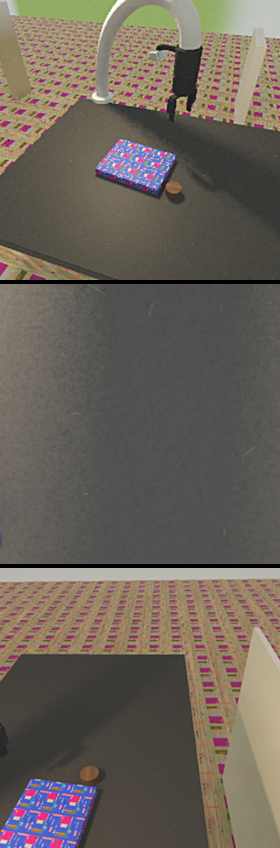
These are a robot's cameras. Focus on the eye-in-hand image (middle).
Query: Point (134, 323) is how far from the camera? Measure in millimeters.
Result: From where the picture was taken, point (134, 323) is about 276 mm away.
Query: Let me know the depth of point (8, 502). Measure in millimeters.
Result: Relative to the camera, point (8, 502) sits at a depth of 285 mm.
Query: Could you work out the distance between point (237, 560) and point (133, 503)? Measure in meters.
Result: Taking depth into account, point (237, 560) and point (133, 503) are 0.082 m apart.
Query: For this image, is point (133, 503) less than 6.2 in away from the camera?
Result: no
